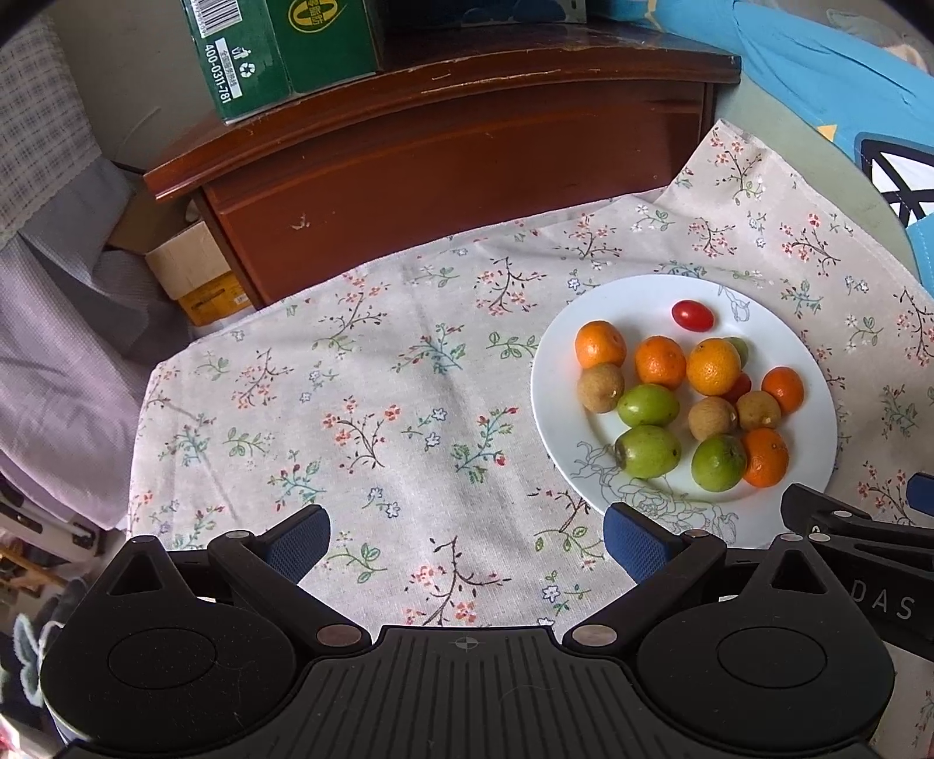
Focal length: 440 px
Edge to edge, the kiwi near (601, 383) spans 2.7 cm.
